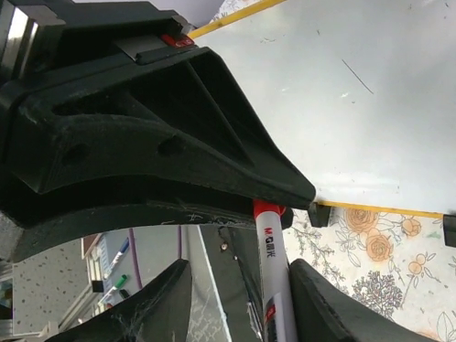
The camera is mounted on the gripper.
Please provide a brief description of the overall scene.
A large black gripper holds a white and red pen-like object near a white board with yellow edging. A surface with an orange floral pattern lies beyond the board, and several pens or markers are visible towards the lower left. Dark finger-like parts also appear along the bottom edge of the view.

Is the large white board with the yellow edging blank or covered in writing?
The board is largely blank, with only a few small dark marks on its surface.

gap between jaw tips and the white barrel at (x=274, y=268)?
1.5 cm

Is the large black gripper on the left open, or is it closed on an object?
Closed on an object

